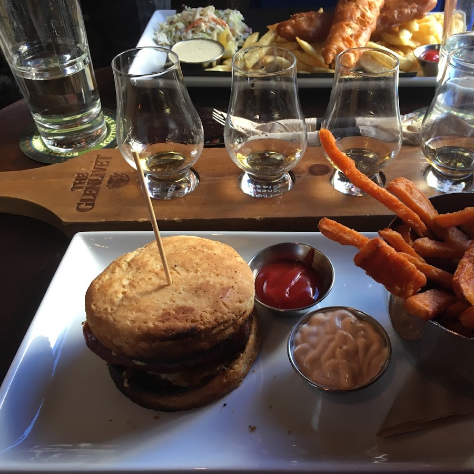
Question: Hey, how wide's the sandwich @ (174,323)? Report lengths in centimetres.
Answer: 10.4

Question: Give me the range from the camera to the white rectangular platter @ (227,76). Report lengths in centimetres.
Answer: 69.5

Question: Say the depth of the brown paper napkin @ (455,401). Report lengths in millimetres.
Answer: 426

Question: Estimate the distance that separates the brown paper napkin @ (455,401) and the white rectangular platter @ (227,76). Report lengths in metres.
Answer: 0.418

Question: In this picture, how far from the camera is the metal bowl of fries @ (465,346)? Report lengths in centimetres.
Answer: 38.1

